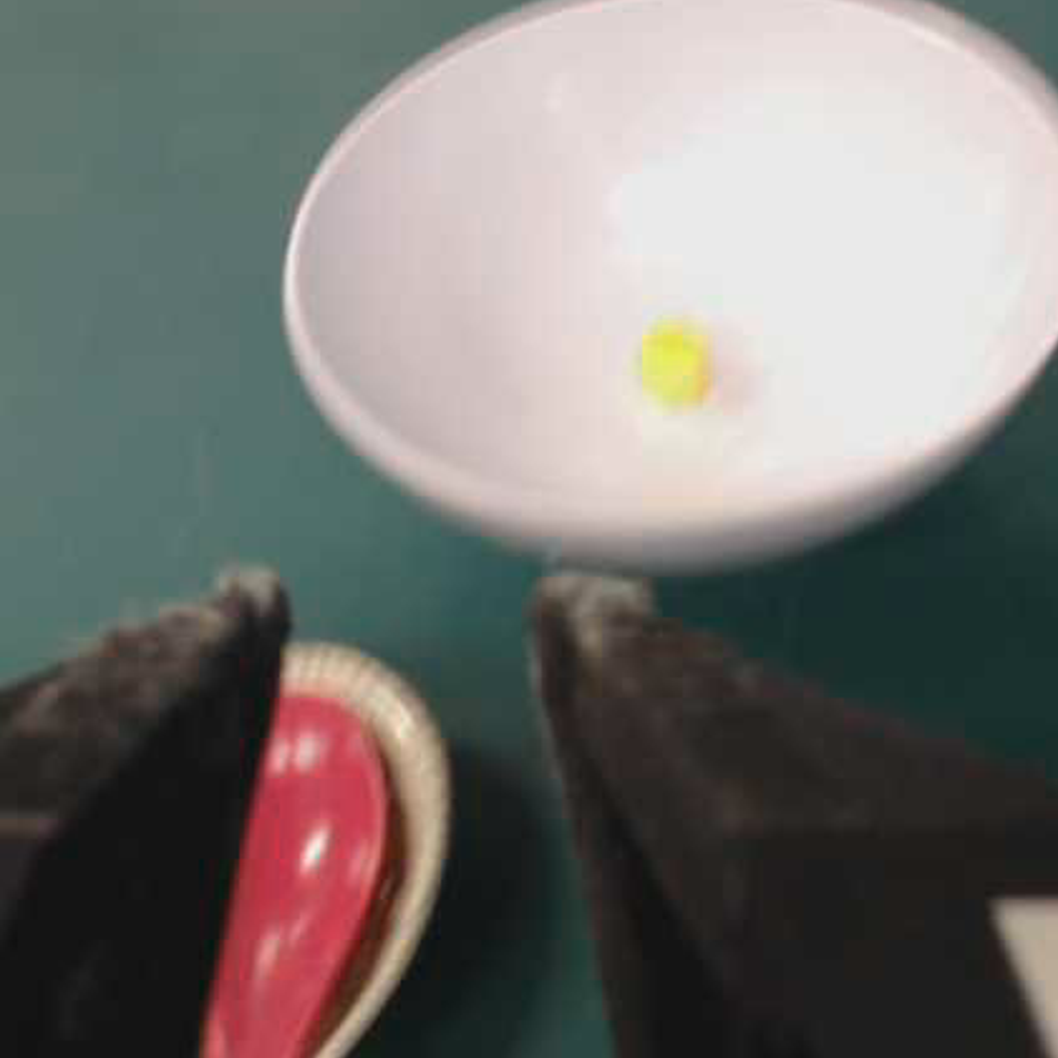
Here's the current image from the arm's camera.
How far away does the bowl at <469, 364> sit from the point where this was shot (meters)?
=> Around 0.36 m.
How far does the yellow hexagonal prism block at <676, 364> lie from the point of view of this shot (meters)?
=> Around 0.35 m.
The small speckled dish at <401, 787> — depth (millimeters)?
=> Around 301 mm.
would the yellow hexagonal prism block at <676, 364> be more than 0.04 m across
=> No.
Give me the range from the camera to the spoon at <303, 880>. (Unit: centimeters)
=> Around 29 cm.
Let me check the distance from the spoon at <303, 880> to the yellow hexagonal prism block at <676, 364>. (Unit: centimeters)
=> Around 14 cm.
